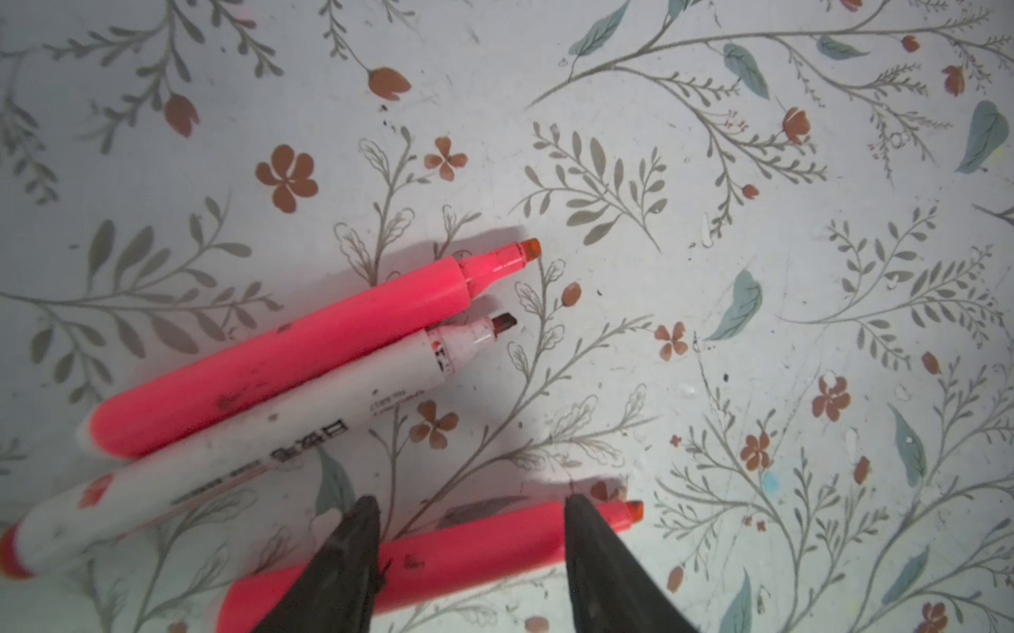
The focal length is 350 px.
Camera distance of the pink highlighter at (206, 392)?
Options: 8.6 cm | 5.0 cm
8.6 cm
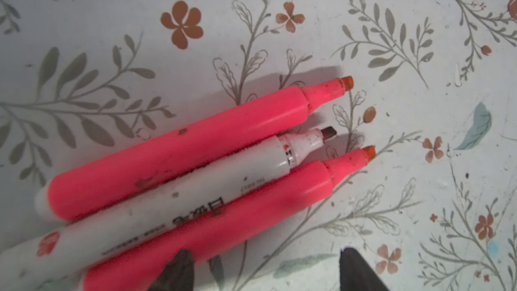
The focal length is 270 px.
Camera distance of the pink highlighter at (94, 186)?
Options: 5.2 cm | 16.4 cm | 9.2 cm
9.2 cm
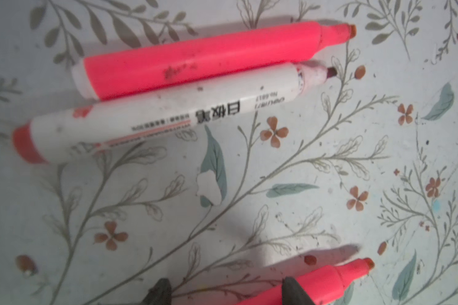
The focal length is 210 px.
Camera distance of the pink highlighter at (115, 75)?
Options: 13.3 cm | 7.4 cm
7.4 cm
